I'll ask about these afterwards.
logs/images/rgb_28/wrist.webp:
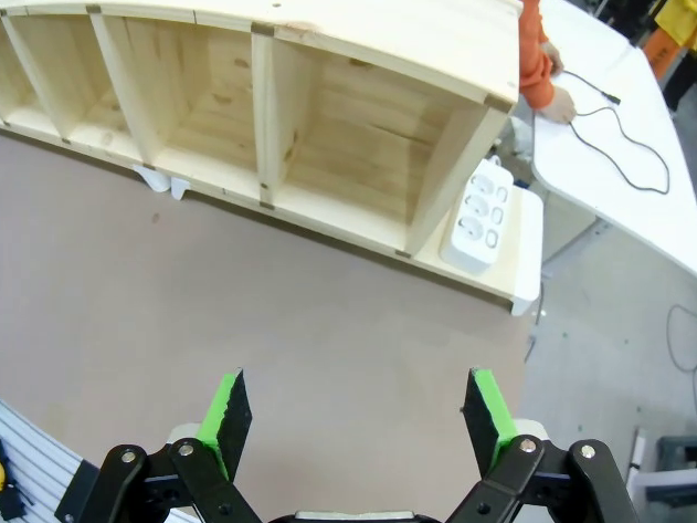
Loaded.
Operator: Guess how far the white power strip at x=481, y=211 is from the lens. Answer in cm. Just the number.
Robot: 53.6
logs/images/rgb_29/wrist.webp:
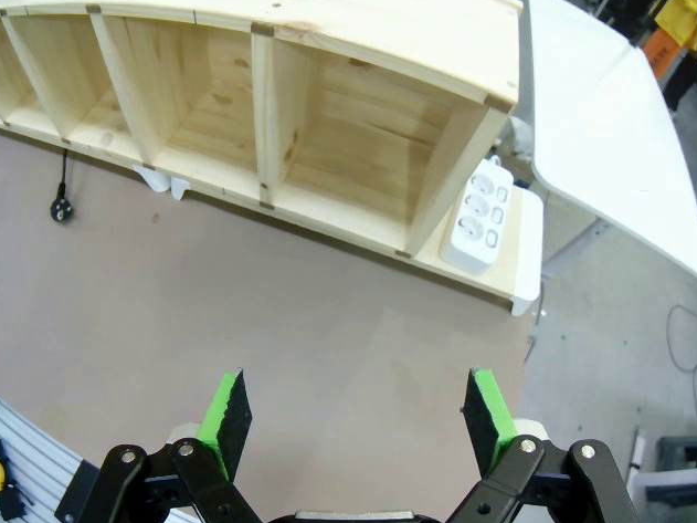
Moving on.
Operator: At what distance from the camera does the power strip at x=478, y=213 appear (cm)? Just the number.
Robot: 53.5
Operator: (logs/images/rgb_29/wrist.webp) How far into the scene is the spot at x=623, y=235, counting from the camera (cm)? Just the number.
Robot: 190.2
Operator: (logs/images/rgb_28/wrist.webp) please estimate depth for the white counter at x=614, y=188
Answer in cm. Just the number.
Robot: 77.5
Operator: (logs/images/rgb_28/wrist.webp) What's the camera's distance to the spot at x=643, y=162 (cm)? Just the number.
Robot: 85.3
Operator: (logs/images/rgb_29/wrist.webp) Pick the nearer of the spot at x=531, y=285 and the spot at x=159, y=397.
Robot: spot at x=159, y=397
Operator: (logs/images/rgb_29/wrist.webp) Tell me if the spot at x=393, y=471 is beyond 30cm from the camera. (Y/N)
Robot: Y
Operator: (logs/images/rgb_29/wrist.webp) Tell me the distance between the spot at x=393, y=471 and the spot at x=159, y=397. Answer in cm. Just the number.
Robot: 31.3
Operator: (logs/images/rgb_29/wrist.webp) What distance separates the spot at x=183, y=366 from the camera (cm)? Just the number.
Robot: 47.1
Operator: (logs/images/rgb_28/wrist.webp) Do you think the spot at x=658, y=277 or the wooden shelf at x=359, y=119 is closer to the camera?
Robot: wooden shelf at x=359, y=119
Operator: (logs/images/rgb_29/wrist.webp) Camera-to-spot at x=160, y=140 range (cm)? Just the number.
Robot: 50.4
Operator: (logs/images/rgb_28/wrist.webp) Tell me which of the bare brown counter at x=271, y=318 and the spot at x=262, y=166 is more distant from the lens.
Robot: bare brown counter at x=271, y=318
